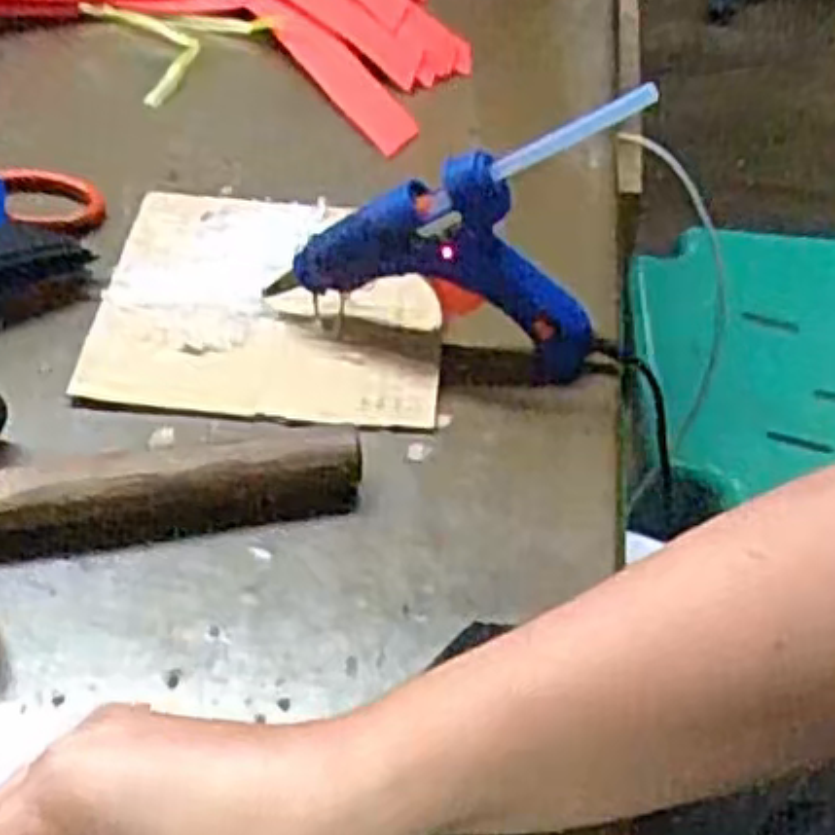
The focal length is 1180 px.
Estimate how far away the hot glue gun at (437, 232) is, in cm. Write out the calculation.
Opposite edges: (265, 297), (657, 89)
True size ~ 18.7 cm
Size in pixels = sqrt((657 - 265)**2 + (297 - 89)**2) = 444 px
Distance = focal length * true size / size in pixels = 1180 * 18.7 / 444 = 49.7 cm
